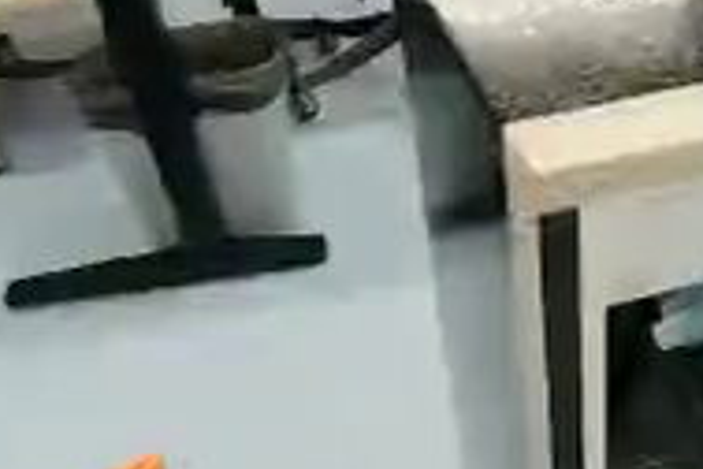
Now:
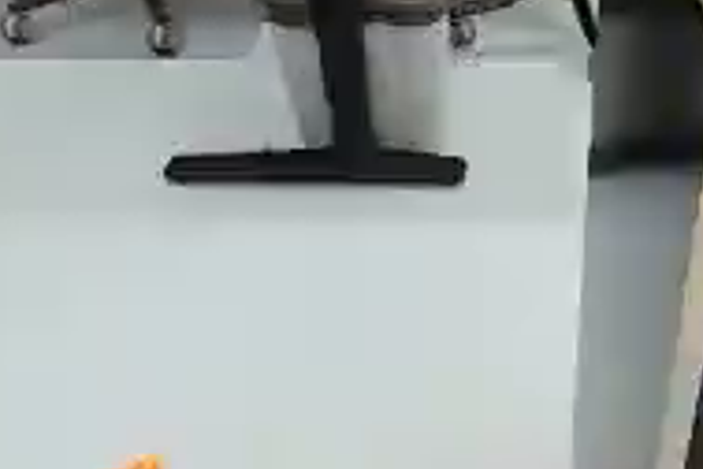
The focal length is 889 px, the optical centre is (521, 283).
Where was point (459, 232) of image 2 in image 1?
[325, 312]
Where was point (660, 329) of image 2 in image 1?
[508, 405]
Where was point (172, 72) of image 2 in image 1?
[0, 192]
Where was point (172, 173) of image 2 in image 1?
[13, 297]
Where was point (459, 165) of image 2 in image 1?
[318, 243]
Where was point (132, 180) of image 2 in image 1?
out of view
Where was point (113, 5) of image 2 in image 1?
out of view
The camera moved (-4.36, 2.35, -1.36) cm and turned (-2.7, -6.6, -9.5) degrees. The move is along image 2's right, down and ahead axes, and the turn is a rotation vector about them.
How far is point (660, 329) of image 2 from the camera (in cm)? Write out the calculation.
In image 1: (508, 405)
Lens distortion: small
With the camera's turn undone = (508, 405) rotated by (2.7, 6.6, 9.5) degrees = (594, 368)
Disparity in x = 594 - 660 = -66 px
Pixels from centre = 594 - 521 = 73 px
Depth = (focal length × move right - pixels from centre × move ahead) / disparity = (889 × (-4.36) - 73 × (-1.36)) / (-66) = (-3876.04 - (-99.28)) / (-66) = -3776.76 / (-66) = 57.2 cm
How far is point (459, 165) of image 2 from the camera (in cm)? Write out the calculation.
In image 1: (318, 243)
Lens distortion: small
With the camera's turn undone = (318, 243) rotated by (2.7, 6.6, 9.5) degrees = (435, 178)
Disparity in x = 435 - 459 = -24 px
Pixels from centre = 435 - 521 = -86 px
Depth = (focal length × move right - pixels from centre × move ahead) / disparity = (889 × (-4.36) - (-86) × (-1.36)) / (-24) = (-3876.04 - 116.96) / (-24) = -3993 / (-24) = 166.4 cm
